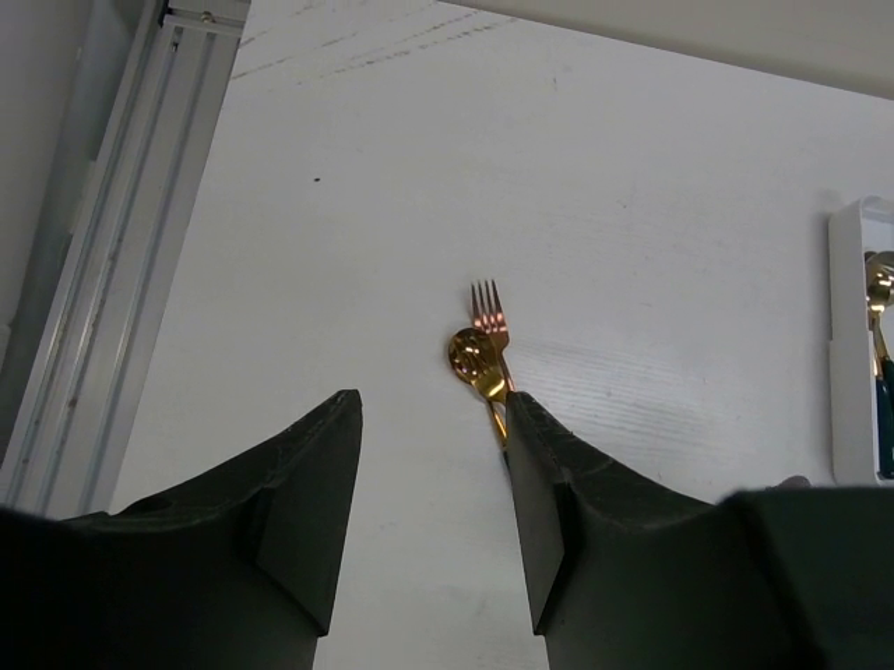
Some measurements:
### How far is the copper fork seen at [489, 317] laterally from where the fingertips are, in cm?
That's 3.9 cm right.

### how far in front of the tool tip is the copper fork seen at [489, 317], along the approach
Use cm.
Estimated 22.3 cm.

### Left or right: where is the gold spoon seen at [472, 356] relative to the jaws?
Hmm, right.

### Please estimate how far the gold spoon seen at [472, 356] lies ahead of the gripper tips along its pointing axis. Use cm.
Around 18.5 cm to go.

